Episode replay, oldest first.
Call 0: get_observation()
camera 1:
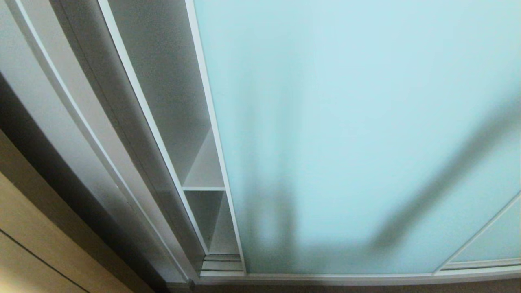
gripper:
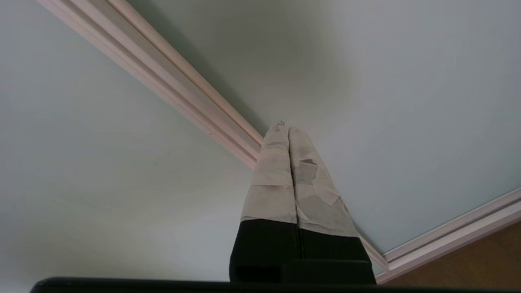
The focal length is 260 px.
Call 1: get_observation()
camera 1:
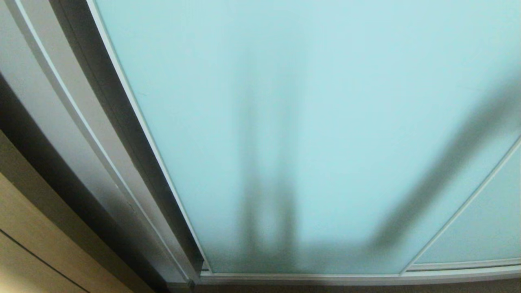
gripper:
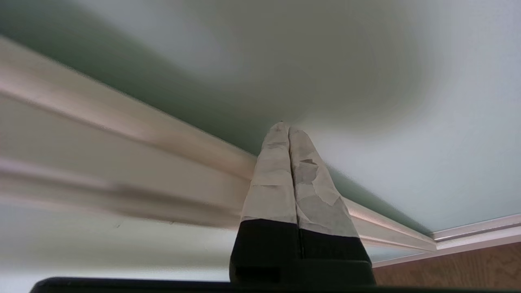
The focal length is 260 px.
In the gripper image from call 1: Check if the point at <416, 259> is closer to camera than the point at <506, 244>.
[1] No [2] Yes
1
